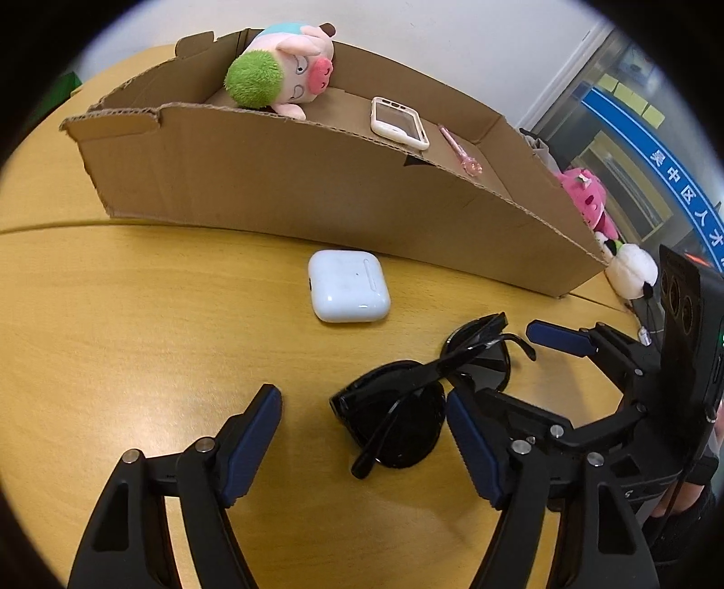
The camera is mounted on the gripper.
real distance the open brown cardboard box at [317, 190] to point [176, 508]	16.3 cm
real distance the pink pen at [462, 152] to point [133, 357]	40.7 cm
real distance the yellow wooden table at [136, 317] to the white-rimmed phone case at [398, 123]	37.3 cm
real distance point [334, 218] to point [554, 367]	22.4 cm
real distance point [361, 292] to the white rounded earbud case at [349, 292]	0.7 cm
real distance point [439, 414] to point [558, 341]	11.3 cm
